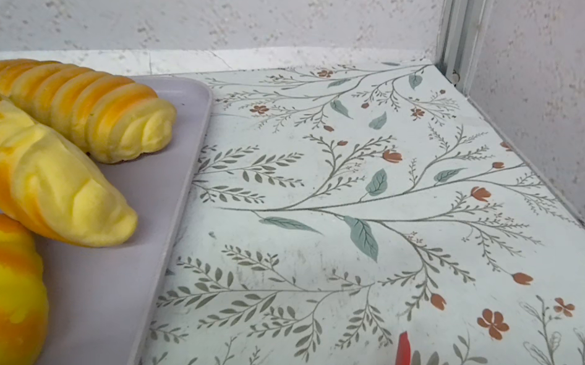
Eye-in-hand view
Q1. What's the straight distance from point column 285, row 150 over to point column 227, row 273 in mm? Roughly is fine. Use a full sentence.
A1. The estimated distance from point column 227, row 273 to point column 285, row 150 is 120 mm.

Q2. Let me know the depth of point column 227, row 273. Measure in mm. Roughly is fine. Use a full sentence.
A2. From the lens, point column 227, row 273 is about 243 mm away.

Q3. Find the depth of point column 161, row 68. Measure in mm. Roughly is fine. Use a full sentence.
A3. Seen from the camera, point column 161, row 68 lies at a depth of 470 mm.

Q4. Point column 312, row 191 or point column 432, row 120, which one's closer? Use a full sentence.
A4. Of point column 432, row 120 and point column 312, row 191, the lower depth value goes to point column 312, row 191.

